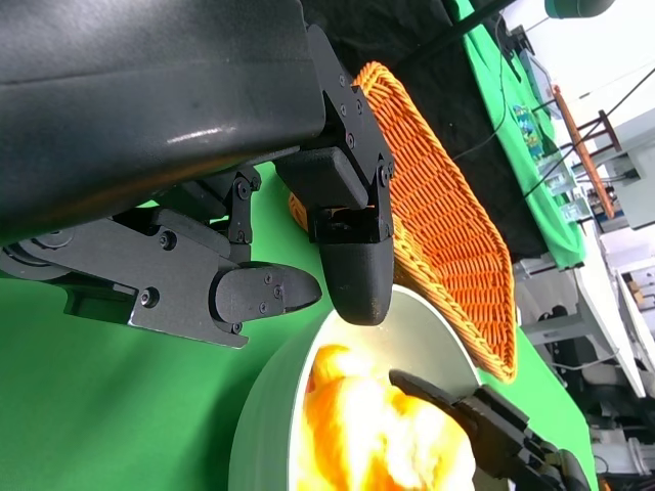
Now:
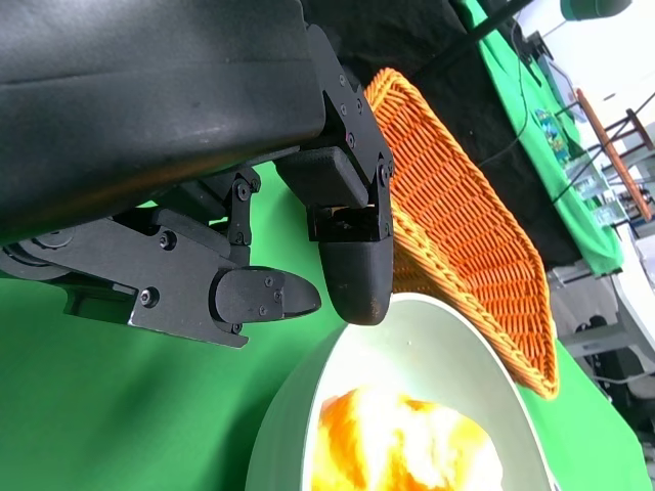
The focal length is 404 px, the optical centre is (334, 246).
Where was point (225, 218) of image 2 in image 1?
[226, 217]
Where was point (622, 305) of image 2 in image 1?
[582, 297]
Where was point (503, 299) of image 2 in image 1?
[471, 289]
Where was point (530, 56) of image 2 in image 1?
[512, 51]
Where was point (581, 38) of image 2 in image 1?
[562, 35]
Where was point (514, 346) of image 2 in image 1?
[478, 334]
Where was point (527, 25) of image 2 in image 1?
[512, 19]
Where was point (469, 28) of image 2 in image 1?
[455, 20]
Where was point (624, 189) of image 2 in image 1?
[592, 187]
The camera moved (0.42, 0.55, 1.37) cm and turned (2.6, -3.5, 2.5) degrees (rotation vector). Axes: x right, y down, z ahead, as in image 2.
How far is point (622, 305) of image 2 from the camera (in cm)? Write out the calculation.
In image 1: (582, 297)
Lens distortion: small
With the camera's turn undone = (582, 297) rotated by (-2.6, 3.5, -2.5) degrees = (622, 306)
Disparity in y = 306 - 305 = 1 px, too small to triangulate
Depth ~ 107.2 cm
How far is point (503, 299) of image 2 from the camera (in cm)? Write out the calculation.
In image 1: (471, 289)
Lens distortion: small
With the camera's turn undone = (471, 289) rotated by (-2.6, 3.5, -2.5) degrees = (502, 302)
Disparity in y = 302 - 299 = 3 px, too small to triangulate
Depth ~ 44.6 cm
